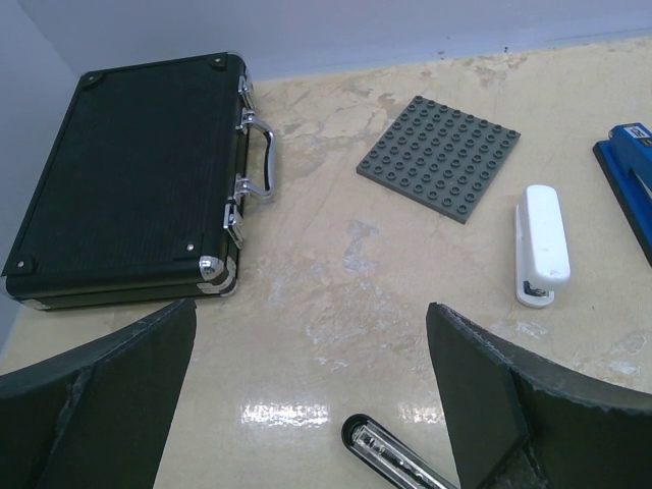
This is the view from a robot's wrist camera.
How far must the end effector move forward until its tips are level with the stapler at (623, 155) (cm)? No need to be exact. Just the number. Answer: 23
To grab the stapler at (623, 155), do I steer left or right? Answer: right
